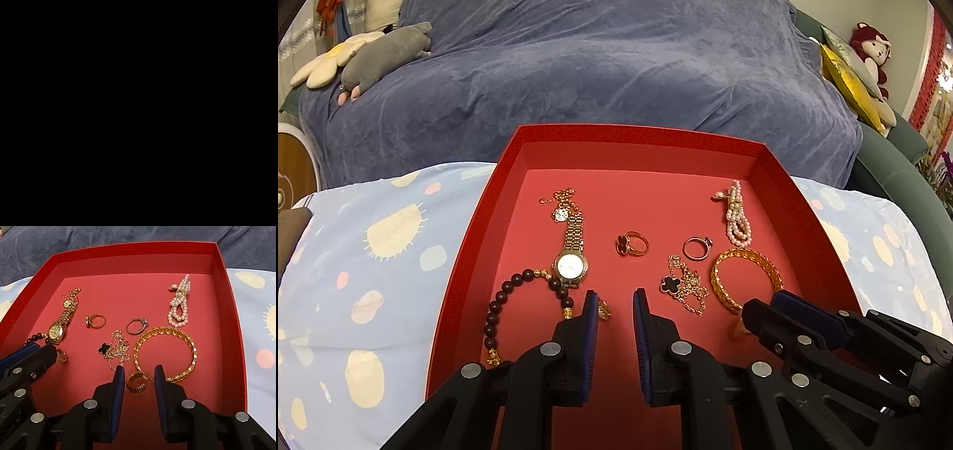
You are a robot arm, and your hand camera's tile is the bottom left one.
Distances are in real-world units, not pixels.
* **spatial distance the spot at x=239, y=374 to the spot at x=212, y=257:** 15.5 cm
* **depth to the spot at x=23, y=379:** 9.2 cm
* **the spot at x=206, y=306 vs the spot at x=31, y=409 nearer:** The spot at x=31, y=409
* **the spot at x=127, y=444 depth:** 12.3 cm
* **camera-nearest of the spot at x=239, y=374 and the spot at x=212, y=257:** The spot at x=239, y=374
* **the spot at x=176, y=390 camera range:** 9.5 cm
